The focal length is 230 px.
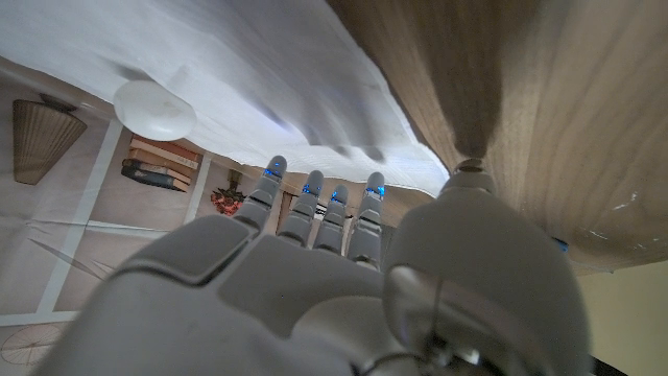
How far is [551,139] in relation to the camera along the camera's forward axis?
3.95 inches

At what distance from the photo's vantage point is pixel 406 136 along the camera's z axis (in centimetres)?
14.0

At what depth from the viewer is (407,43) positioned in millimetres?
79

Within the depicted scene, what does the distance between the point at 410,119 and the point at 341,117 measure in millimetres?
43

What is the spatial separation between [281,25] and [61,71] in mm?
325

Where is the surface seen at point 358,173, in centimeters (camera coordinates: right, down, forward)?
(3.2, -2.0, 25.5)

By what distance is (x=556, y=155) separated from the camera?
0.357 ft

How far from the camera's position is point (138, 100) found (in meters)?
0.171

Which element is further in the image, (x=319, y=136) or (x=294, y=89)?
(x=319, y=136)

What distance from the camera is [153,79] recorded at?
0.608 ft

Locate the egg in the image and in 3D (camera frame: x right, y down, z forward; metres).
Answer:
[153,104], at (-0.133, -0.062, 0.175)

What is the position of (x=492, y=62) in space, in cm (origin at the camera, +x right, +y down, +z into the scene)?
(5.3, -4.0, 7.5)

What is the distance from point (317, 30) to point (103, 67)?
0.223m

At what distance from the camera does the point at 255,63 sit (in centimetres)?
12.0

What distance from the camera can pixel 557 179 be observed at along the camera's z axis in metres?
0.129

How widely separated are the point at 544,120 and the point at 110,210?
0.607 m

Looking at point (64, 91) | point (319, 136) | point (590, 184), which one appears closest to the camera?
point (590, 184)
